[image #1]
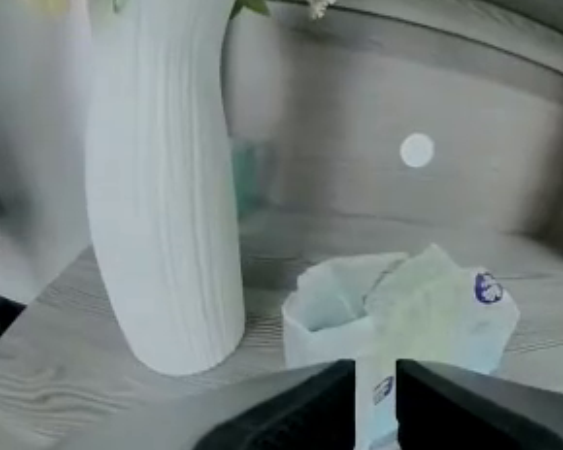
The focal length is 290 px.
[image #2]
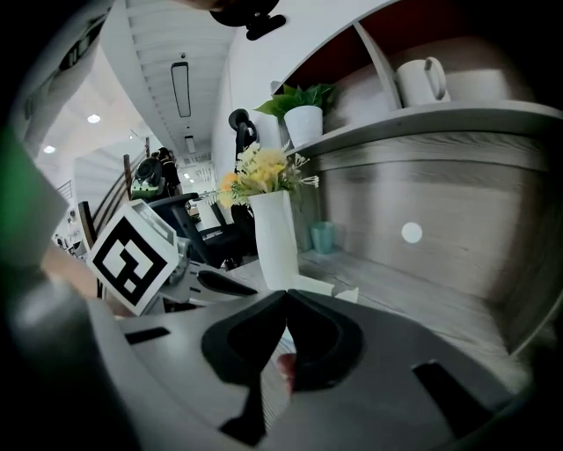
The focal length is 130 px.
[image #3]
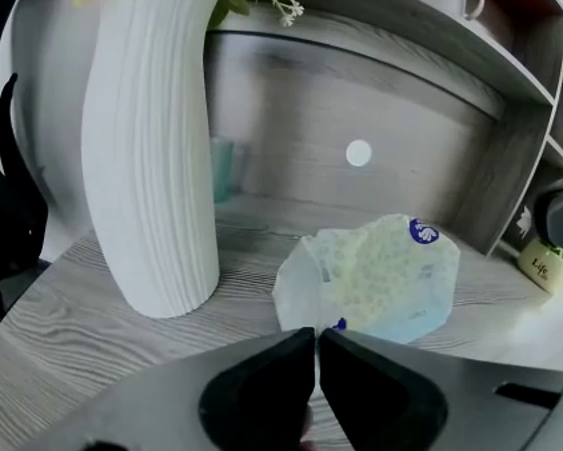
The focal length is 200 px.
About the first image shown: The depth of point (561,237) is 34.7cm.
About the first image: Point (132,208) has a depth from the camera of 14.9cm.
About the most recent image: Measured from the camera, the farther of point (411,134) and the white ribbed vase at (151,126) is point (411,134).
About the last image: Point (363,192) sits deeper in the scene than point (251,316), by 20.8cm.
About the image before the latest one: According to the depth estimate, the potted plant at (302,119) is 28.0cm from the camera.
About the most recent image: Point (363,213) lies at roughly 37.7cm from the camera.
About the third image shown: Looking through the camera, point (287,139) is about 34.3cm away.
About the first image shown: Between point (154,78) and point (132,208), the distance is 6.2cm.
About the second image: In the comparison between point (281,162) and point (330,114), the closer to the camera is point (281,162).
